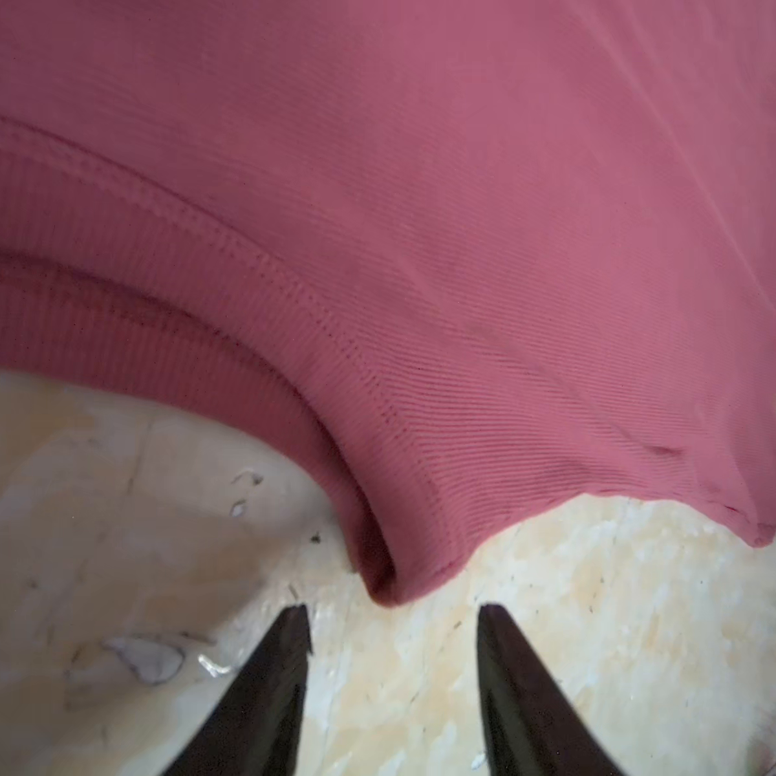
The pink cloth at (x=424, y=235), left of the hand or right of it?
The pink cloth? right.

what is distance of the pink cloth to the camera
Use cm.
Around 11.9 cm.

What is the vertical displacement of the pink cloth from the gripper axis in the gripper frame in cm?
Should be 6.8 cm up.

